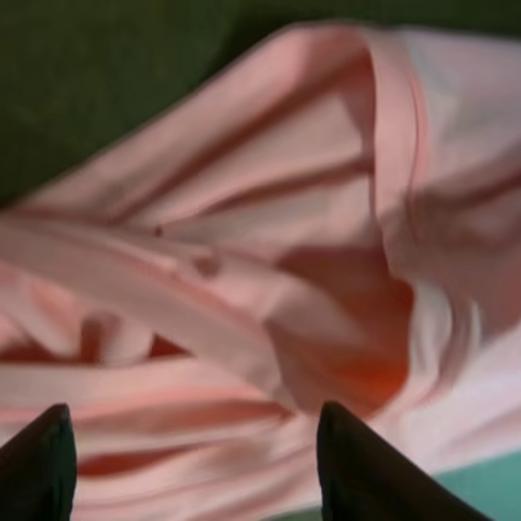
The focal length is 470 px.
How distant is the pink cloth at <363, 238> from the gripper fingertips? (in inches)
5.0 inches

